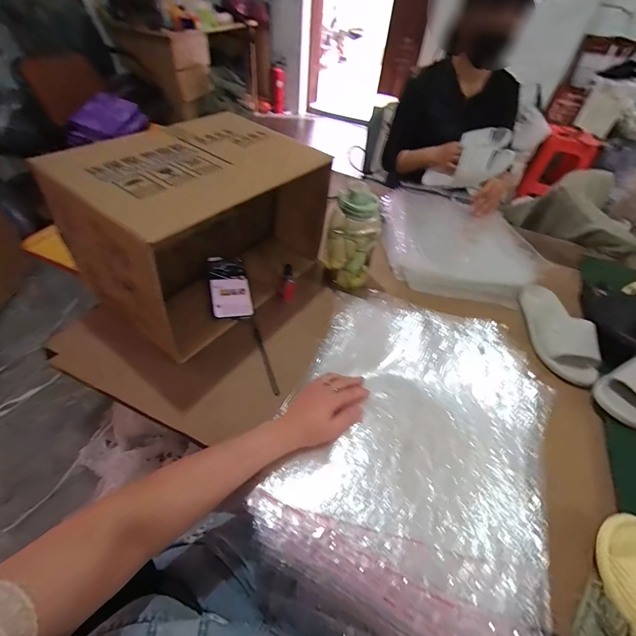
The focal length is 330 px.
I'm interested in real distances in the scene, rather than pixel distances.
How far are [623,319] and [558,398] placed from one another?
23.3cm

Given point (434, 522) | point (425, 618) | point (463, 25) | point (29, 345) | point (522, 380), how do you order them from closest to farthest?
point (425, 618) → point (434, 522) → point (522, 380) → point (463, 25) → point (29, 345)

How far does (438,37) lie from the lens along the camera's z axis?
1.632 metres

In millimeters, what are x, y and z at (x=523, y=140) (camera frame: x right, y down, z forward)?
(1259, -1084, 2014)

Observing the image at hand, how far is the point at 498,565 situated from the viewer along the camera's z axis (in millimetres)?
383

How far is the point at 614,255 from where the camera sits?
913 millimetres

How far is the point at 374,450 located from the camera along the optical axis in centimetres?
46.7

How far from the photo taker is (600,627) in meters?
0.374

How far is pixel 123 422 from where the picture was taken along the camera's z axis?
1.063 m

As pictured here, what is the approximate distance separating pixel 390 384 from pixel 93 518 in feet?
1.386

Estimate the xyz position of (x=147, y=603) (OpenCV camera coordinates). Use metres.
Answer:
(-0.189, 0.317, 0.365)

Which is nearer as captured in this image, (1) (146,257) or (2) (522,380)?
(1) (146,257)

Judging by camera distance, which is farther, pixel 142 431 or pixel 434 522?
pixel 142 431

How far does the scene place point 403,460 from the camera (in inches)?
18.23

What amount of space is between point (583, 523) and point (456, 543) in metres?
0.221

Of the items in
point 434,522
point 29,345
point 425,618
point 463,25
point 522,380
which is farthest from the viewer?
point 29,345

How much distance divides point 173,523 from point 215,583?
15.7 cm

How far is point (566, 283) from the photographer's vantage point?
0.810 meters

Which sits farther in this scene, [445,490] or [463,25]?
[463,25]

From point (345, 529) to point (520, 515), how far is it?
225 mm

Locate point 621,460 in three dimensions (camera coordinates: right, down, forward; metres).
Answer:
(0.492, 0.232, 0.534)

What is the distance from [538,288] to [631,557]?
525 millimetres

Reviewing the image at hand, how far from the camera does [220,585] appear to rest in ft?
1.434
